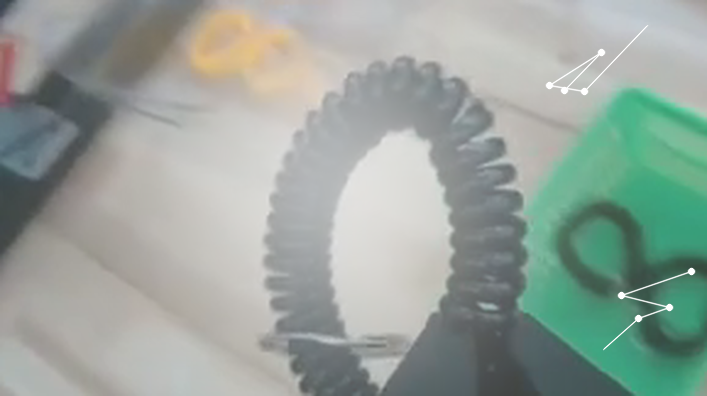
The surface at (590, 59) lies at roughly 48.3 centimetres from the camera.
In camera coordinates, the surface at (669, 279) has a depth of 39.8 centimetres.
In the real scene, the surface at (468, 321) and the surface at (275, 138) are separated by 45.5 centimetres, point to point.
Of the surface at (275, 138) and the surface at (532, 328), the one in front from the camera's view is the surface at (532, 328).
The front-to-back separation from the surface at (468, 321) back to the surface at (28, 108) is 50.7 centimetres.
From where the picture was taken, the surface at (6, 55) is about 68.2 centimetres away.
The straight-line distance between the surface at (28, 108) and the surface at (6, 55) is 10.2 centimetres.
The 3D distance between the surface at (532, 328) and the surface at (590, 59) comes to 41.6 centimetres.
